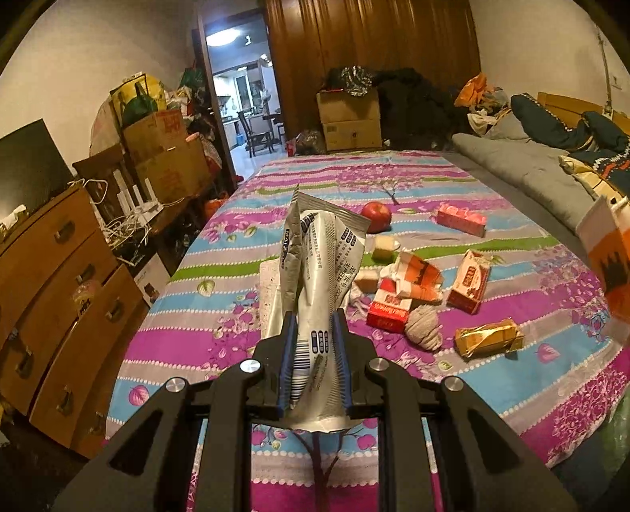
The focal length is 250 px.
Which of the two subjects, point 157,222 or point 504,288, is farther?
point 157,222

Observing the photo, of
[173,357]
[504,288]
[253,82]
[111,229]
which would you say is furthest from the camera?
[253,82]

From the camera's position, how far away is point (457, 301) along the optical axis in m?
0.329

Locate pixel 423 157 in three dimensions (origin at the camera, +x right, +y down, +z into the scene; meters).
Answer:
(0.557, -0.505, 1.099)

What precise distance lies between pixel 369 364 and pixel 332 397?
0.032m

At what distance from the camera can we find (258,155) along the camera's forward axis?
13.796 ft

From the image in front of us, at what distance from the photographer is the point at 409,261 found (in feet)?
1.207

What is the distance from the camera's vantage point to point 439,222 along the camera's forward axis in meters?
0.561

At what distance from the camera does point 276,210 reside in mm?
706

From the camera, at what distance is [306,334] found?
0.102 meters

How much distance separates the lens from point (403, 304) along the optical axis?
33.2 cm

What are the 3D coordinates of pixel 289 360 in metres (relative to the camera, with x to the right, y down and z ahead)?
(-0.009, 0.038, 0.084)

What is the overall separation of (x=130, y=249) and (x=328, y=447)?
1173 millimetres

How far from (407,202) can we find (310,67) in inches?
67.34

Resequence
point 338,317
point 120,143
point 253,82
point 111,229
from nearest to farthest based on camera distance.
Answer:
point 338,317
point 111,229
point 120,143
point 253,82

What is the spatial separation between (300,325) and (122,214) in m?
1.498

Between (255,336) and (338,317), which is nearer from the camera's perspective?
(338,317)

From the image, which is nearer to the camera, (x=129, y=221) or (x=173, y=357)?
(x=173, y=357)

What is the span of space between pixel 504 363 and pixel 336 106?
1708 mm

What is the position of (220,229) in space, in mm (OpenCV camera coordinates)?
(-265, -76, 648)

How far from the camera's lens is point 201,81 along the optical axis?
1627 mm

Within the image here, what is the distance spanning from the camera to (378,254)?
0.457 m

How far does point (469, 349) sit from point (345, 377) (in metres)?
0.261
